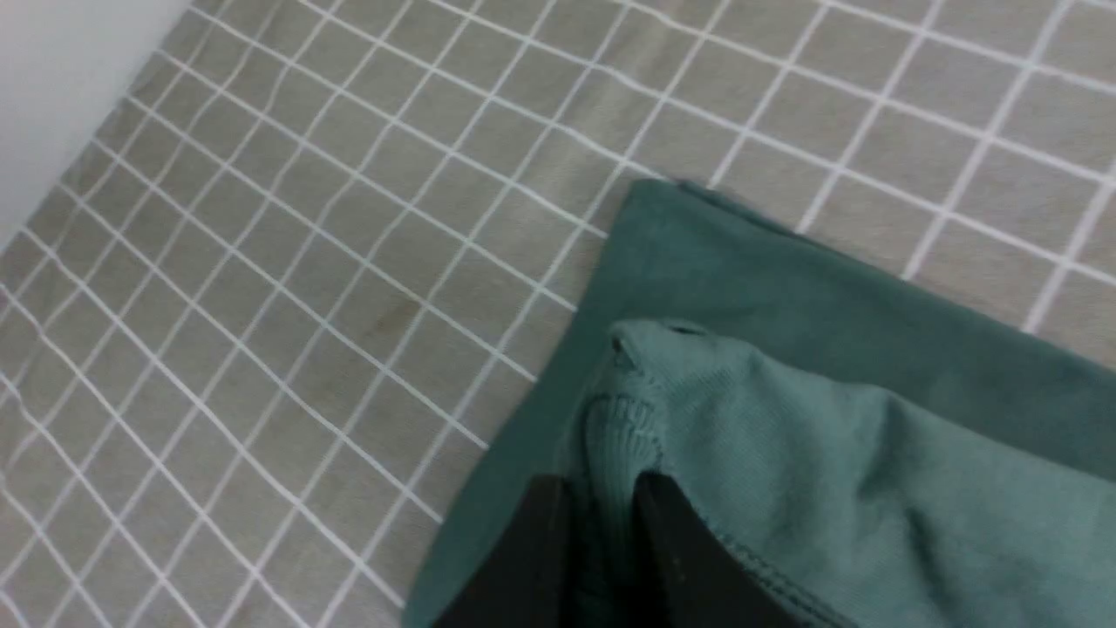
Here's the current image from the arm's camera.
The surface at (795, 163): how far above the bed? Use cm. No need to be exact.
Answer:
Its height is 0 centimetres.
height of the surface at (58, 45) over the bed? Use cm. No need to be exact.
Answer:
Its height is 4 centimetres.
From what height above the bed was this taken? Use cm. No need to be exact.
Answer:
The camera is at 33 centimetres.
